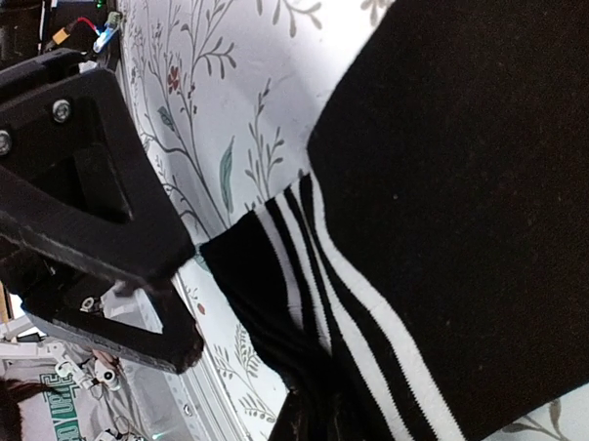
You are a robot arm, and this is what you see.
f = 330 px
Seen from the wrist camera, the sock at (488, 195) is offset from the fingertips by 1.2 in right.
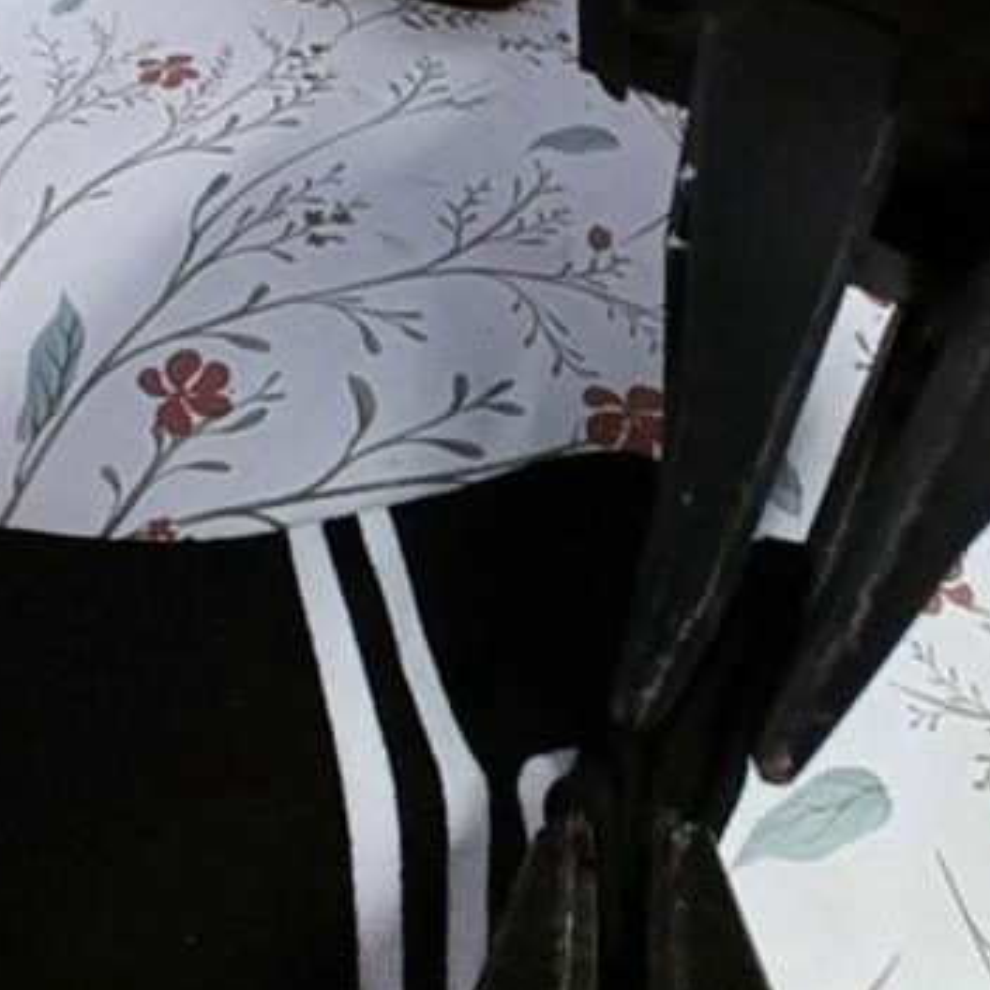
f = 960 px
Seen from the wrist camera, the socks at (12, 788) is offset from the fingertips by 2.6 in left.
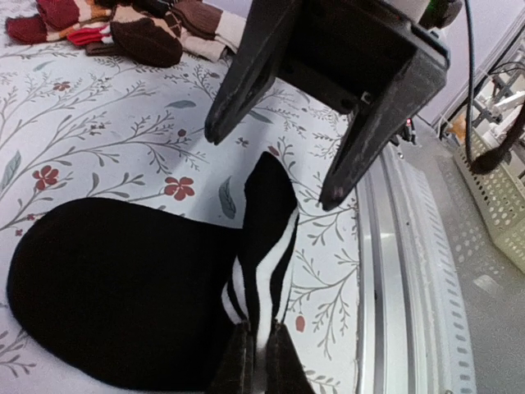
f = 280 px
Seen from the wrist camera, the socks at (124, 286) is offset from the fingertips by 2.1 in left.
